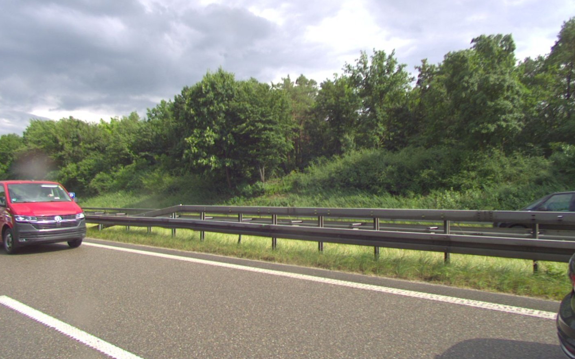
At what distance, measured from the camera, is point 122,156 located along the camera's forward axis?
68.7 meters

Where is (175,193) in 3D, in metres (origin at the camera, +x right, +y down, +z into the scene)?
(-15.15, 1.90, 53.94)

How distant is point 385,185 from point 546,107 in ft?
55.8

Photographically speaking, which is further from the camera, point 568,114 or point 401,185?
point 568,114

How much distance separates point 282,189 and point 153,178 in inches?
950

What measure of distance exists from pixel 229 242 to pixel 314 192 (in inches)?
1125

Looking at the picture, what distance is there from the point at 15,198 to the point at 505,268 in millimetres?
13171

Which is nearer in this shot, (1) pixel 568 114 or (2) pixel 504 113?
(2) pixel 504 113

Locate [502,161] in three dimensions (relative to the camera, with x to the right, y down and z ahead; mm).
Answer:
(16322, -1330, 32331)

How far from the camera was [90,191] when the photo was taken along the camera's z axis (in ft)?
223

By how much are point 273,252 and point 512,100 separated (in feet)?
98.9

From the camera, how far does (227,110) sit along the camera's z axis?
147ft

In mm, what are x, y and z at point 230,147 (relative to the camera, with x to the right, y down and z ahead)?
(-6528, -3536, 45709)

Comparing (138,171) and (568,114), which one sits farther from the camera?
(138,171)

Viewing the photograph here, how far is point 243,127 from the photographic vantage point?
4238cm

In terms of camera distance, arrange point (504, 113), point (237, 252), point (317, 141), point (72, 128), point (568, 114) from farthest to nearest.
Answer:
point (72, 128)
point (317, 141)
point (568, 114)
point (504, 113)
point (237, 252)

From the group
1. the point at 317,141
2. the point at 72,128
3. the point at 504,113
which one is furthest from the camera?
the point at 72,128

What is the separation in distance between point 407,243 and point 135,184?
190ft

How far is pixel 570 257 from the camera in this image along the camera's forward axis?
279 cm

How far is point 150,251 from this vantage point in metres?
11.3

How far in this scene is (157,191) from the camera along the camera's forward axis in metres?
56.0

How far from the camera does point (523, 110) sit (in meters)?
36.9

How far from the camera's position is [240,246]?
10328 millimetres
